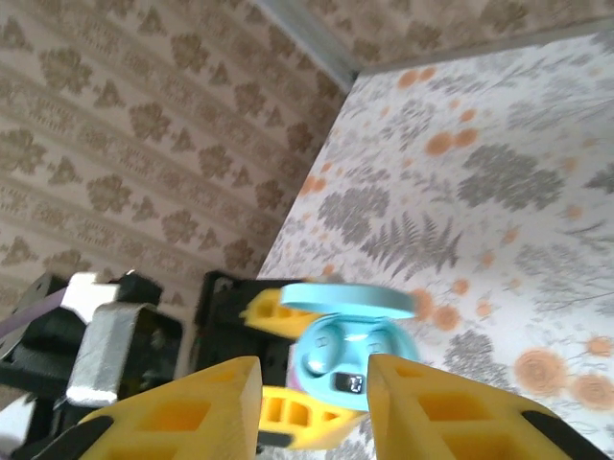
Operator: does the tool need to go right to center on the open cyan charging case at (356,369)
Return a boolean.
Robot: True
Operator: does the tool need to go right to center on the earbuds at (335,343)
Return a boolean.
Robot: True
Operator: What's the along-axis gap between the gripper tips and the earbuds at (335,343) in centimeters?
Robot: 6.4 cm.
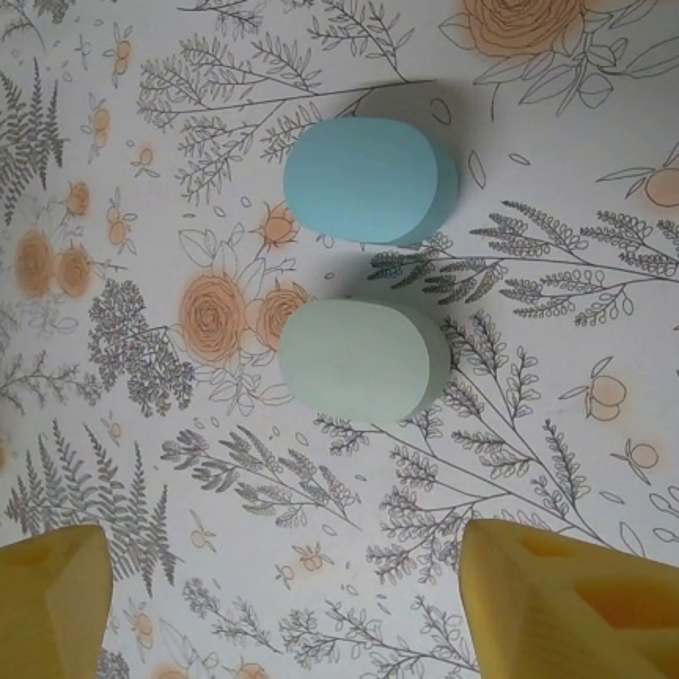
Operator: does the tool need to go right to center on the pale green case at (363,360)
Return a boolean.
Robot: True
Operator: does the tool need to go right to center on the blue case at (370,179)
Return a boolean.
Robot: True
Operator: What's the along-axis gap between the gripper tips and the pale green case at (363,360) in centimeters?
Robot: 10.7 cm.
